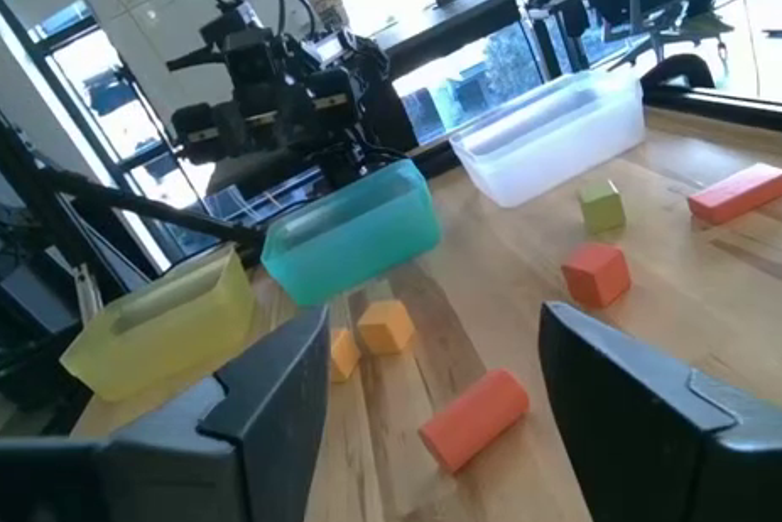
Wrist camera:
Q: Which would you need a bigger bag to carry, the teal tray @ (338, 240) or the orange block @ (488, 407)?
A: the teal tray
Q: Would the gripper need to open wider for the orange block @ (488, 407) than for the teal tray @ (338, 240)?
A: no
